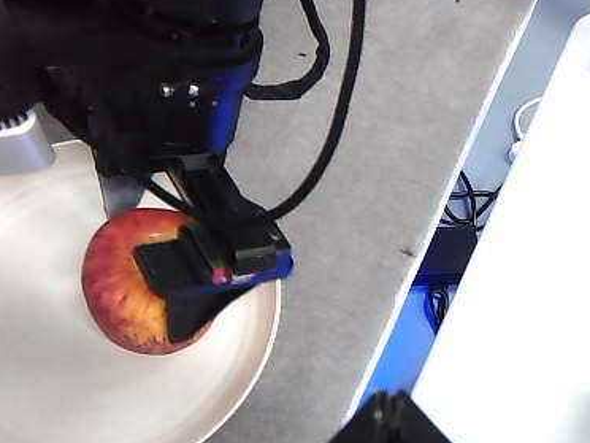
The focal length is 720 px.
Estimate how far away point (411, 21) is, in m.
0.516
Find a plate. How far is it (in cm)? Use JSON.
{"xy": [8, 375], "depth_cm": 38.5}
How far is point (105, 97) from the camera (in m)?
0.250
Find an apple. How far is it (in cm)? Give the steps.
Position in the image: (129, 312)
Edge pixels: (128, 210), (154, 352)
Apparent size = √((154 - 128)² + (352 - 210)²) = 144 px
Real size ≈ 7.0 cm
Distance = focal length × real size / apparent size = 720 × 7.0 / 144 = 35.0 cm
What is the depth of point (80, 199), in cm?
42.5
